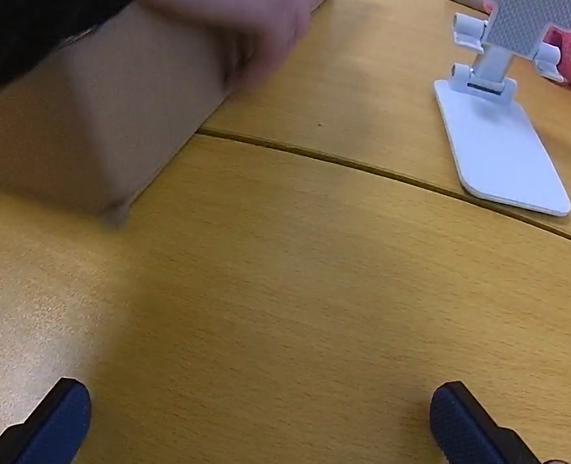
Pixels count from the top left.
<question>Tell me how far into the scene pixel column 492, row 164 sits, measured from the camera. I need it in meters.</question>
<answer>About 0.190 m from the camera.</answer>
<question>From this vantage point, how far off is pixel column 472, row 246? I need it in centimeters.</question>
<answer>About 16.5 cm from the camera.</answer>
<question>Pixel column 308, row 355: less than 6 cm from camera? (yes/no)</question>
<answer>no</answer>
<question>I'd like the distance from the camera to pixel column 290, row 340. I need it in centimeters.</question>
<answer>Close to 13.3 cm.</answer>
